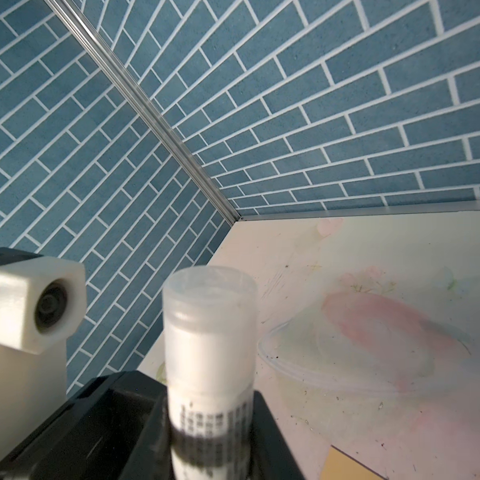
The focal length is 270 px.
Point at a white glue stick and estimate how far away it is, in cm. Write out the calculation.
Location: (199, 414)
Opposite edges: (166, 372), (254, 372)
Apparent span = 254 - 166 = 88 px
Real span ~ 2.3 cm
Distance from the camera = focal length * real span / apparent span = 270 * 2.3 / 88 = 7.1 cm
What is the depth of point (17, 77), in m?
0.560
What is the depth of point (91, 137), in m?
0.642
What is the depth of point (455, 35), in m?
0.285
